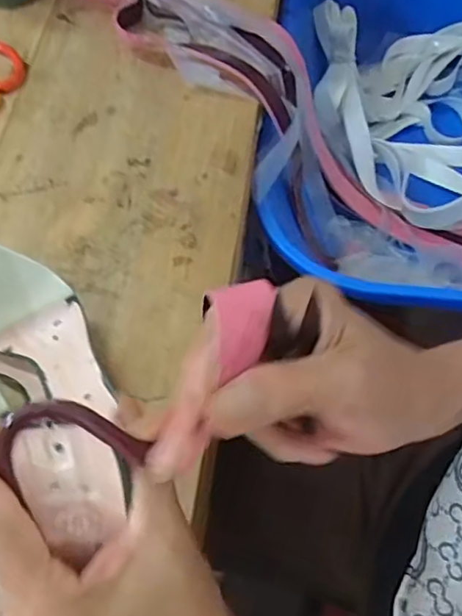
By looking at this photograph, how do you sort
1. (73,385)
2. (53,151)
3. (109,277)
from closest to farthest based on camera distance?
(73,385), (109,277), (53,151)

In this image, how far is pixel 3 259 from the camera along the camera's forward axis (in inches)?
15.96

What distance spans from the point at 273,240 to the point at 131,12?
29.0 cm

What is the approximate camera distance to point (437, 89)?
801 millimetres

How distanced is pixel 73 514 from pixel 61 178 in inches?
14.34

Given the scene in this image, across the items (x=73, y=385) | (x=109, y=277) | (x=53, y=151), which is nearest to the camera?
(x=73, y=385)

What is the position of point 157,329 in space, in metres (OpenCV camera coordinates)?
(-0.058, 0.018, 0.455)

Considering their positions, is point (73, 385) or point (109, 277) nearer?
point (73, 385)

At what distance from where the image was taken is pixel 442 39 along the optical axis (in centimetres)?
80.6

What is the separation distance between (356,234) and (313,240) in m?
0.08

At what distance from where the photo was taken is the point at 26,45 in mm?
614

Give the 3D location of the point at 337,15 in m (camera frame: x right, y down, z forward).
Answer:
(0.134, -0.367, 0.733)

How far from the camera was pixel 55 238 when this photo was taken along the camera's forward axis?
0.50 metres

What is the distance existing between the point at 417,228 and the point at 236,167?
0.907 feet

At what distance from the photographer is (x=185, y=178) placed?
0.51 metres

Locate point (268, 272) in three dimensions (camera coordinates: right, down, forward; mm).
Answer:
(38, -35, 583)

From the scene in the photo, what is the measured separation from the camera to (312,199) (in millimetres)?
686

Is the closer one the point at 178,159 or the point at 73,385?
the point at 73,385

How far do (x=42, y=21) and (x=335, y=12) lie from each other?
1.170ft

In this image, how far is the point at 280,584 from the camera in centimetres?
51.5

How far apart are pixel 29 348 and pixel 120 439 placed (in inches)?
9.26

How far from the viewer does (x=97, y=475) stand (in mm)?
228
